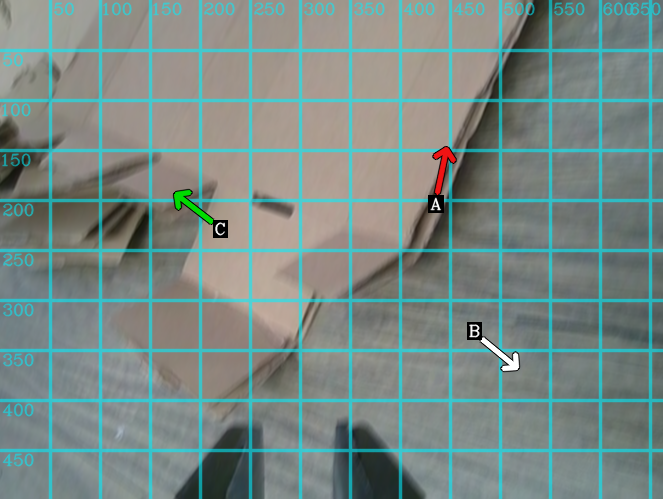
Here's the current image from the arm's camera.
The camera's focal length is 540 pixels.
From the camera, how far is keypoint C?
28.5 cm
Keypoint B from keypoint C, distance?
18.9 cm
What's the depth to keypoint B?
19.0 cm
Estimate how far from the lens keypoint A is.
21.1 cm
